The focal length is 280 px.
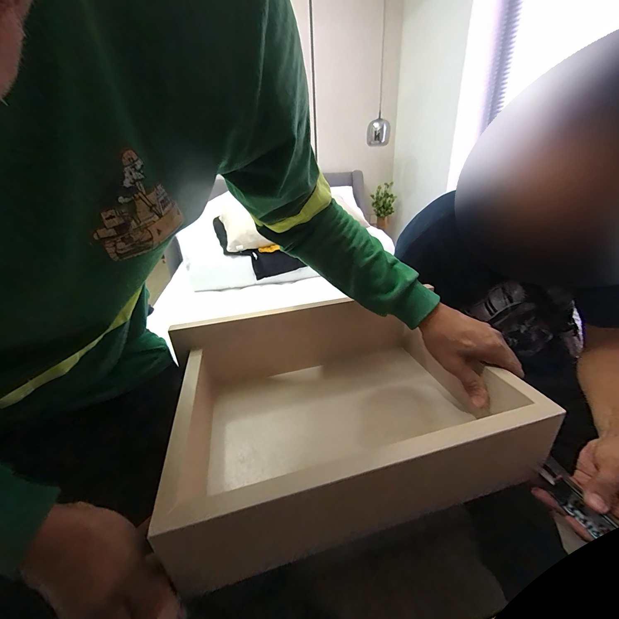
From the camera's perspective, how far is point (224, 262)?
140.4 centimetres

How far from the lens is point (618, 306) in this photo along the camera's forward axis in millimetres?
503

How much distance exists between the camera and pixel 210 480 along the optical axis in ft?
1.147

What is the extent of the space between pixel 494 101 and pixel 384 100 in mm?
680

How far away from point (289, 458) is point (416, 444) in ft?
0.528

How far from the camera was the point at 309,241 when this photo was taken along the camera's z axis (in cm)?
41.9

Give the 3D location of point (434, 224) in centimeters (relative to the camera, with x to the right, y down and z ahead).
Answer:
(25.6, -17.4, 57.5)

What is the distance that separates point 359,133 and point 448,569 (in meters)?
2.293

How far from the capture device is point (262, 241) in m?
1.366

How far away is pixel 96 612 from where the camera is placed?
211mm

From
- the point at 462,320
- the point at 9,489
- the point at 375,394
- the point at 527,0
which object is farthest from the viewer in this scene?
the point at 527,0

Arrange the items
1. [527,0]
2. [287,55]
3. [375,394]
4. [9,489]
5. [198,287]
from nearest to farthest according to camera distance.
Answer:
[287,55]
[9,489]
[375,394]
[198,287]
[527,0]

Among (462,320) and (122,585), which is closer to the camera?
(122,585)

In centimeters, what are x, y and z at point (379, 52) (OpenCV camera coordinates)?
(44.3, -162.1, 176.3)

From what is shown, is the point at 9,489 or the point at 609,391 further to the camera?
the point at 609,391

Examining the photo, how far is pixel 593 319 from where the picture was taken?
53.3 cm

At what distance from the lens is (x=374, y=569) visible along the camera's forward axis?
23.83 inches

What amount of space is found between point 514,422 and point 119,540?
37.6cm

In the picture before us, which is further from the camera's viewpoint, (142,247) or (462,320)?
(462,320)

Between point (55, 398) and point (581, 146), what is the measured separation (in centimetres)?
96.9

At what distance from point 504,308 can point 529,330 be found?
94 millimetres

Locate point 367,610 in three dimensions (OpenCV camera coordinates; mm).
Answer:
(114, 592, 550)

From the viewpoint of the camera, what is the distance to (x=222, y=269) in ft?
4.604
